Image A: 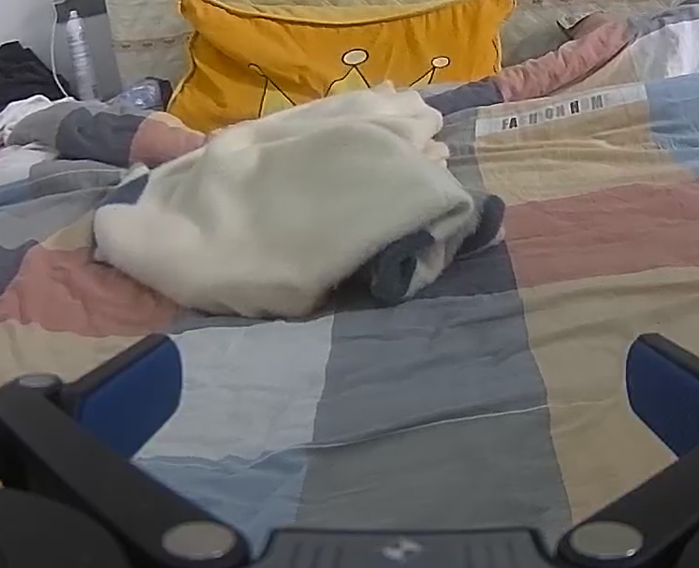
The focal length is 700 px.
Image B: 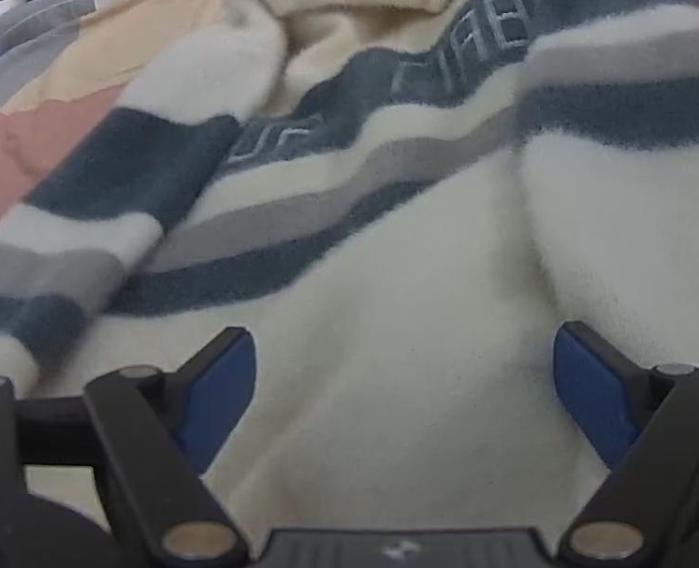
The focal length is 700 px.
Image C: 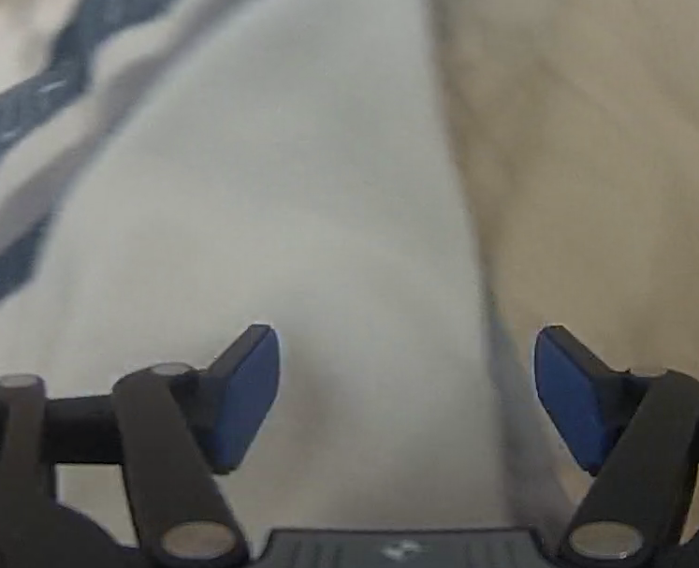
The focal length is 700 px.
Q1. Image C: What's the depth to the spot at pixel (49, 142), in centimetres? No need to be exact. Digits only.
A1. 33

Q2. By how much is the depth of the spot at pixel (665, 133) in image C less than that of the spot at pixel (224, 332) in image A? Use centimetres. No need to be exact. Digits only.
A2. 42

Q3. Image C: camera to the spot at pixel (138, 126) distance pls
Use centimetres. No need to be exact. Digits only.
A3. 22

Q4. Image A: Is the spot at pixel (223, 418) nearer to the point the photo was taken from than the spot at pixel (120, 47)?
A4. yes

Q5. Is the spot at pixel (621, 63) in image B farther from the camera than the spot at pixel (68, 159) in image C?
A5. no

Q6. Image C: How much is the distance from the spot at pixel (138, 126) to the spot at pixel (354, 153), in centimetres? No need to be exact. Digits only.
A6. 8

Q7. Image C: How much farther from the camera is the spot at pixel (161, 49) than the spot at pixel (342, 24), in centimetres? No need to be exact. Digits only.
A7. 7

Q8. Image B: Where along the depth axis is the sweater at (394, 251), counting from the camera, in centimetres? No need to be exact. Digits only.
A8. 21

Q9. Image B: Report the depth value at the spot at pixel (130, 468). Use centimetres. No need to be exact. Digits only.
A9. 7

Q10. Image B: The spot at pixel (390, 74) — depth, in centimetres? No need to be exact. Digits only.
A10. 35

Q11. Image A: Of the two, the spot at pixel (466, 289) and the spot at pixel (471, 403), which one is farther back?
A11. spot at pixel (466, 289)

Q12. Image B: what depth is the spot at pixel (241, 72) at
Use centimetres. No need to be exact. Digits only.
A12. 43

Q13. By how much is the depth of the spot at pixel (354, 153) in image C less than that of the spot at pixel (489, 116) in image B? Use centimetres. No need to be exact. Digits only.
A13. 8

